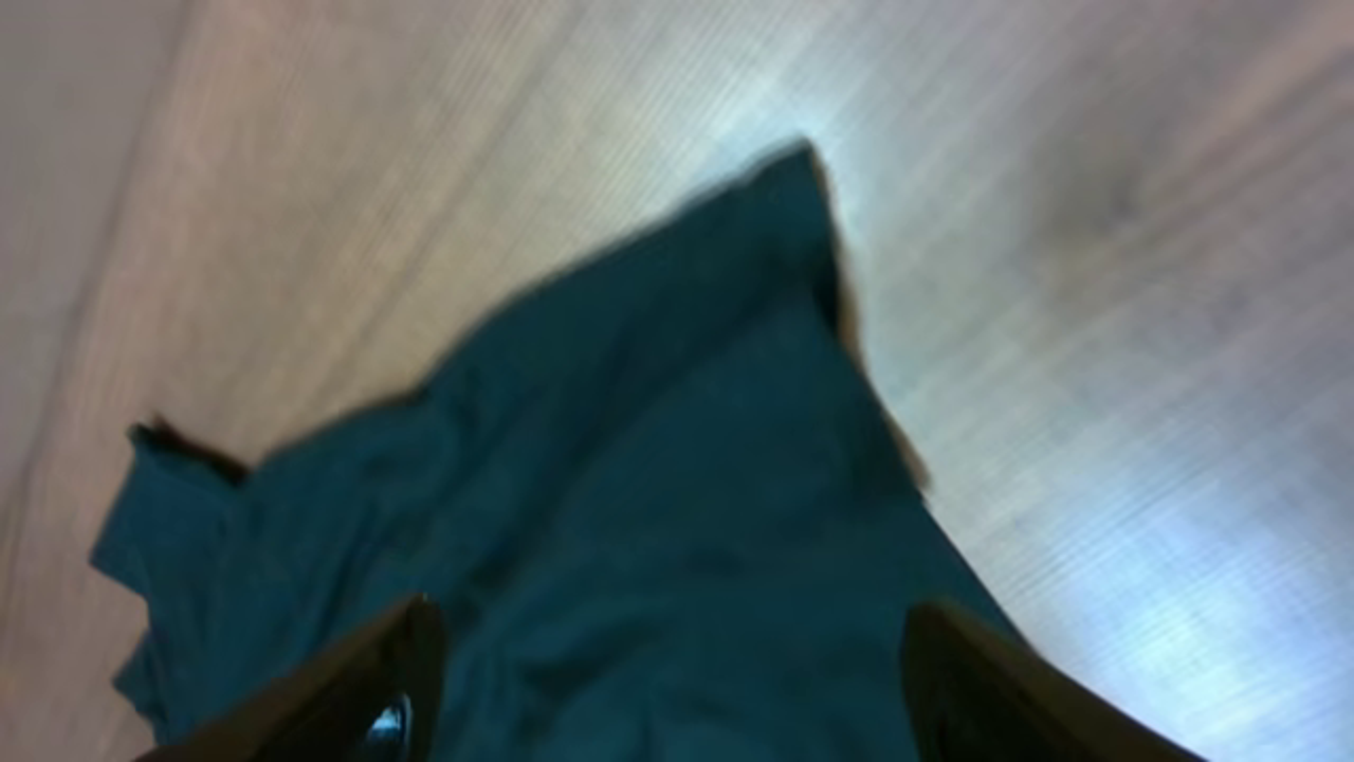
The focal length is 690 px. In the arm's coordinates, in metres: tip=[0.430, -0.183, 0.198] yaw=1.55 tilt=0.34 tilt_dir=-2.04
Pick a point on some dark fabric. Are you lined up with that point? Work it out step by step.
Dark fabric: pixel (631, 487)
Spot straight below the gripper: (823, 333)
Offset right in the picture ≈ -0.086 m
Offset up in the picture ≈ -0.083 m
Picture right, in the arm's axes = (cos(yaw), sin(yaw)) = (cos(1.55), sin(1.55)) = (0.021, 1.000)
Picture up, in the arm's axes = (-sin(yaw), cos(yaw)) = (-1.000, 0.021)
Move = offset right × picture right + offset up × picture up = -0.086 × (0.021, 1.000) + (-0.083) × (-1.000, 0.021) = (0.081, -0.088) m
Goal = tip + move = (0.430, -0.183) + (0.081, -0.088) = (0.511, -0.271) m
Distance to move = √(0.081² + (-0.088)²) = 0.120 m
Lined up (within 0.02 m)? 0.120 ≥ 0.02, so no
